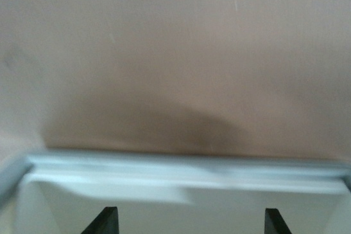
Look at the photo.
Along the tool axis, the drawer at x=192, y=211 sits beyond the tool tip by 0.049 metres.
